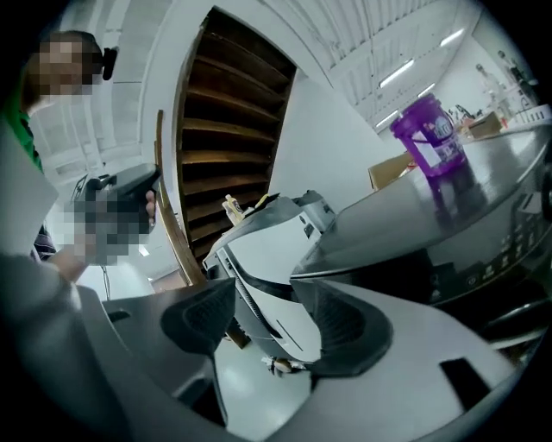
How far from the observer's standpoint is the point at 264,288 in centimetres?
51.9

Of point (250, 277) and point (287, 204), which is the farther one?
point (287, 204)

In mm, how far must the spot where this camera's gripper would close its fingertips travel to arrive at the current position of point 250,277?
500

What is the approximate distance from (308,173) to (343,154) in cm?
50.2

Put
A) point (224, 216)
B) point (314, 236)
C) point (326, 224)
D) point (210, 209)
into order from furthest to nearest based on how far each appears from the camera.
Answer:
point (224, 216)
point (210, 209)
point (326, 224)
point (314, 236)

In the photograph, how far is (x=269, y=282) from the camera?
0.510 m

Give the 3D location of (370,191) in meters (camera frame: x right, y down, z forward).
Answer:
(1.170, -0.331, 1.370)

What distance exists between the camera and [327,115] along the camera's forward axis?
1288 millimetres

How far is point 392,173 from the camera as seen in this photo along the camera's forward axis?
816 millimetres

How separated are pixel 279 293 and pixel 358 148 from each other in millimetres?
1695

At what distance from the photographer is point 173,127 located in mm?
738

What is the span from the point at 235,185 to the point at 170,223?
0.880 m

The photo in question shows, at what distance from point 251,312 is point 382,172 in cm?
135.2

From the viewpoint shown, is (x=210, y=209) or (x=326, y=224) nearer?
(x=326, y=224)

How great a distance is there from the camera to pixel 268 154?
69.26 inches

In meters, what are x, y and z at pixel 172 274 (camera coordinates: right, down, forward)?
(-4.759, 2.630, 4.835)

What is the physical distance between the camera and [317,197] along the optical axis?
1.265 m

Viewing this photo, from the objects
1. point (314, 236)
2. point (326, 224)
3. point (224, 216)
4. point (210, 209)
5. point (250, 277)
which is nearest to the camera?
point (250, 277)

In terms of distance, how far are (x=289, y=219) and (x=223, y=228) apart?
4.229ft

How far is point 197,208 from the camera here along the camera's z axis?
1.283 m

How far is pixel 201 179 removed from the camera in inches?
47.63

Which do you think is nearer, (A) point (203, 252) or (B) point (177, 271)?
(A) point (203, 252)

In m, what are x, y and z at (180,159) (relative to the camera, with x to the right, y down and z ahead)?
(-0.744, -0.466, 0.847)

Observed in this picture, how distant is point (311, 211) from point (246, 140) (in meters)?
1.035

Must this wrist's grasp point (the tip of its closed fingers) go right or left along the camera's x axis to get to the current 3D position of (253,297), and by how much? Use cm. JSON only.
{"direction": "left", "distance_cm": 9.5}

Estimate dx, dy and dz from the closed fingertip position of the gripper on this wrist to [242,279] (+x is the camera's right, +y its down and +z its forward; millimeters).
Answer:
(-143, 234, 463)

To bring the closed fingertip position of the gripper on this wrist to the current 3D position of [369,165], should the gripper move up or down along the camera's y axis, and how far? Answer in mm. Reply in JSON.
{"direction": "up", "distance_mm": 682}
